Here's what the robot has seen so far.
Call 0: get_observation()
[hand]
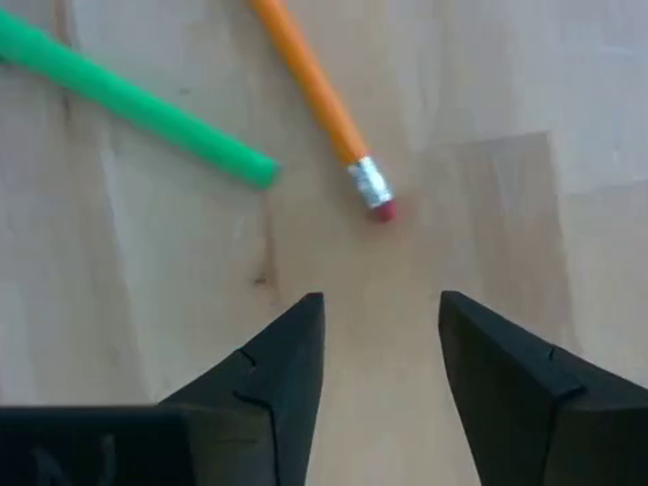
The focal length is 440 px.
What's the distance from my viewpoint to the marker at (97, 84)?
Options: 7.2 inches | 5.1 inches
5.1 inches
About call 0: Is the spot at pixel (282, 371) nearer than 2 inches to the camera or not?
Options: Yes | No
No
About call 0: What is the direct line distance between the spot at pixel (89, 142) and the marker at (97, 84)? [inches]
0.7 inches
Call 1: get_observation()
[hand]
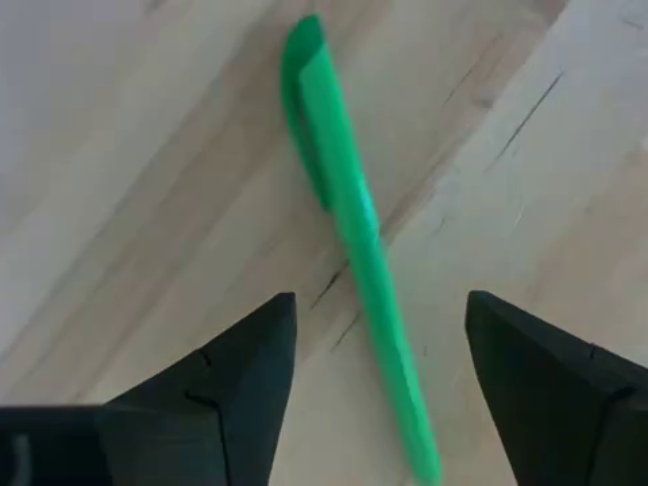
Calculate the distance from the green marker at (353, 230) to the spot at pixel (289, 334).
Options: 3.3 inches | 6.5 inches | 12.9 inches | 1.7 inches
1.7 inches
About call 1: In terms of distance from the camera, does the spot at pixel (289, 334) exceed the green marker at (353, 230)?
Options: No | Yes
No
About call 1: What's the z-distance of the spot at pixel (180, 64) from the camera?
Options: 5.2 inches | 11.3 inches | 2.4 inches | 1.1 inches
5.2 inches
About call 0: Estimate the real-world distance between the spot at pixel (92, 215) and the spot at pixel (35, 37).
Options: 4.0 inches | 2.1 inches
2.1 inches
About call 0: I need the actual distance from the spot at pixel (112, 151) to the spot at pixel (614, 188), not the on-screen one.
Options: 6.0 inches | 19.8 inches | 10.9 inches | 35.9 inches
6.0 inches
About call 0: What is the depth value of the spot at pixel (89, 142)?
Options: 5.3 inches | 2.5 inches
5.3 inches
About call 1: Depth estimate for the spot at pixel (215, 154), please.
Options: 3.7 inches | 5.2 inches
5.2 inches
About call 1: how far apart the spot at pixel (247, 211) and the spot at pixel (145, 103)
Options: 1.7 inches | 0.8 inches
1.7 inches
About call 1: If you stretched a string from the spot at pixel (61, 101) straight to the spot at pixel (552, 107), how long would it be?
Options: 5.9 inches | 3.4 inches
5.9 inches
